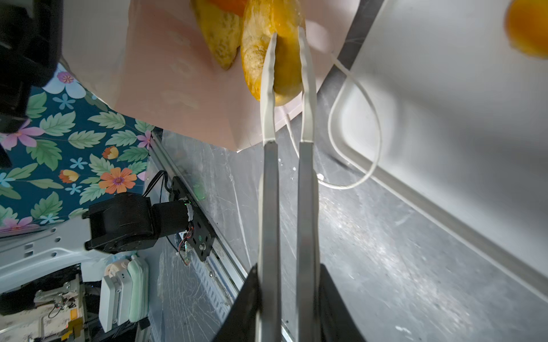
Between point (x=252, y=328) and point (x=381, y=231), the nearer to the camera turns out to be point (x=252, y=328).
The distance between the lens and point (x=441, y=242) is 15 centimeters.
The distance from the camera to point (x=163, y=175) comes out to 49 centimeters.
The depth of point (x=366, y=307) is 19 centimeters.
The distance from the camera to point (x=135, y=313) comes out to 60 centimeters.
From point (x=366, y=307) to point (x=381, y=231) it is 8 centimeters.
